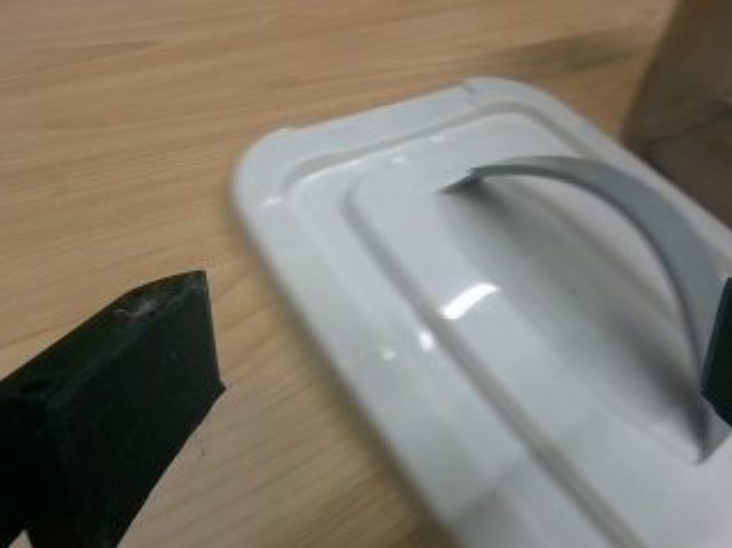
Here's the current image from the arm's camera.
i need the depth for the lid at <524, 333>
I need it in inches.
6.5 in
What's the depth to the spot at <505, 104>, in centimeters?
23.8 cm
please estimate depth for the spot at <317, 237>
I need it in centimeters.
17.7 cm
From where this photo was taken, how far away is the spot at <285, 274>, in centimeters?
16.2 cm
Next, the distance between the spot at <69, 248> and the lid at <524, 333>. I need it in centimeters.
15.5 cm
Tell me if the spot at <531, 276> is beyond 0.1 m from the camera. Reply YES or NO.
YES
